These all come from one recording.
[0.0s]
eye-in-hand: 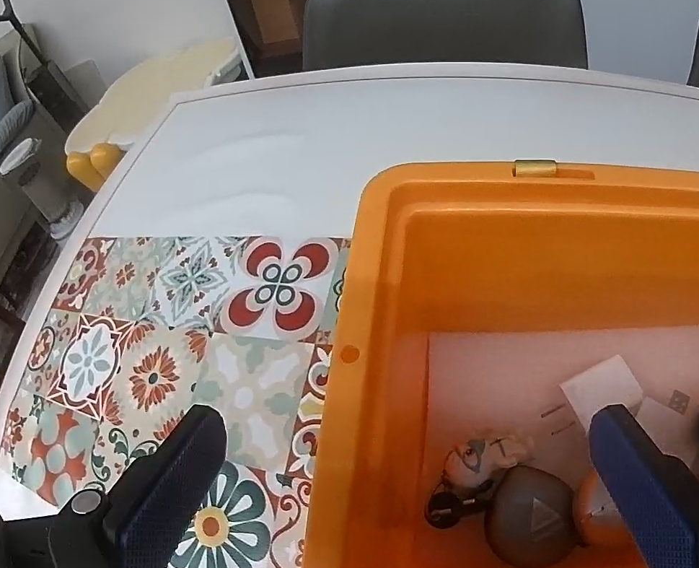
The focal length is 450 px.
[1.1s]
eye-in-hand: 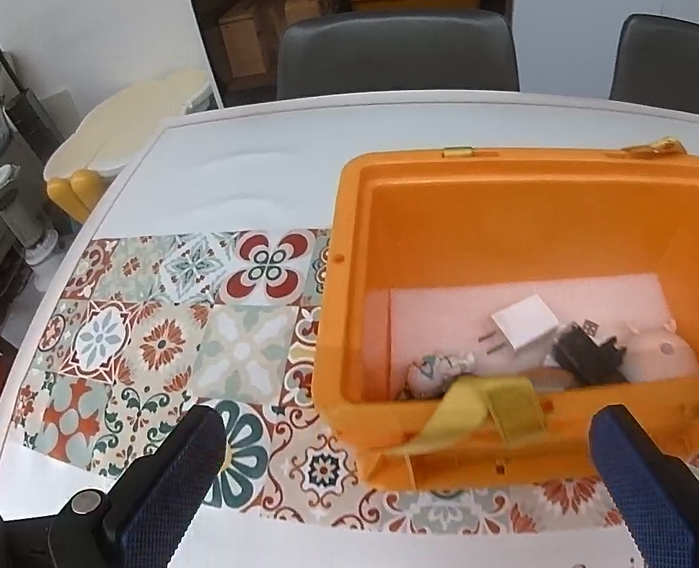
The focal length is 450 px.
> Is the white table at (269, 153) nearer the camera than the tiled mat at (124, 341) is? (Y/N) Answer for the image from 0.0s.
N.
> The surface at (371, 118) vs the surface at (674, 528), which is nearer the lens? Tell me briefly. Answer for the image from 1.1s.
Should be the surface at (674, 528).
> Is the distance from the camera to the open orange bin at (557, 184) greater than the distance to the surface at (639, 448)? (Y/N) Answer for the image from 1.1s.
Y.
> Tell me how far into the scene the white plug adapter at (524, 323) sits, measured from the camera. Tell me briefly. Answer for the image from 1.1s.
Around 32.0 cm.
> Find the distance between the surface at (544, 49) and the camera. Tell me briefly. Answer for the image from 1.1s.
Maybe 90.4 cm.
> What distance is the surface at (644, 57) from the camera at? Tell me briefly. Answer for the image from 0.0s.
75.4 cm.
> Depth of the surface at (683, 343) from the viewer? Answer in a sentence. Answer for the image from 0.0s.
The depth is 24.1 cm.
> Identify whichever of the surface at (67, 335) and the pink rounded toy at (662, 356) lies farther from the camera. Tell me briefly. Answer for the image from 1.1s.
The surface at (67, 335), I'd say.
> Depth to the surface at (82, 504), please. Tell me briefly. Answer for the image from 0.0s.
6.9 cm from the camera.
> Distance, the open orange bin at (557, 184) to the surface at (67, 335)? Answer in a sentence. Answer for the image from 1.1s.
I get 52.4 cm.
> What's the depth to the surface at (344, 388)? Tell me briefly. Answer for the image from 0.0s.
14.8 cm, roughly.
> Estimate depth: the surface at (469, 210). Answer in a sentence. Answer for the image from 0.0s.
It's roughly 19.8 cm from the lens.
